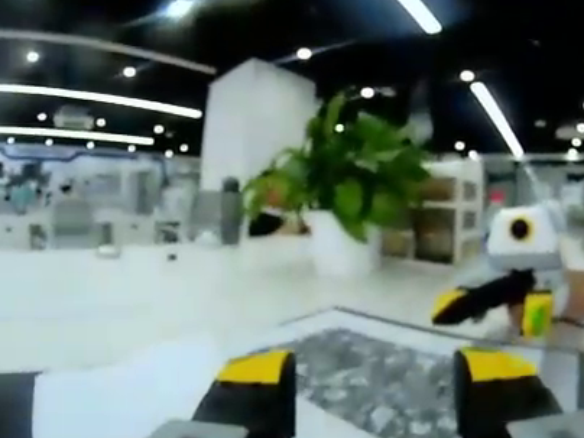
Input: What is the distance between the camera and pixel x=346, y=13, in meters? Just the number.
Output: 2.46
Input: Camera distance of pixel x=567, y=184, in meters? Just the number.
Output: 2.98
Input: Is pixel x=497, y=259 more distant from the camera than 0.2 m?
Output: Yes.
